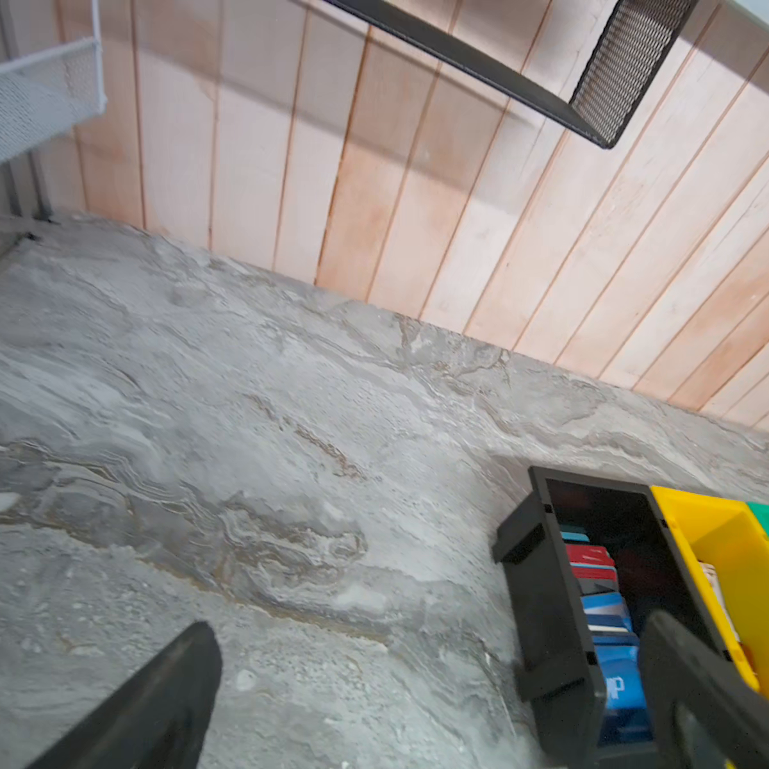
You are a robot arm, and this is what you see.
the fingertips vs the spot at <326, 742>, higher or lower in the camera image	Higher.
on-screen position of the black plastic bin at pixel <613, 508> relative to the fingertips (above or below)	Above.
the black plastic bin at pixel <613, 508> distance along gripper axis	22.6 cm.
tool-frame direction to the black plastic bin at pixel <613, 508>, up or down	Down.
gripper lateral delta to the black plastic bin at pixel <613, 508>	Right 16.3 cm.
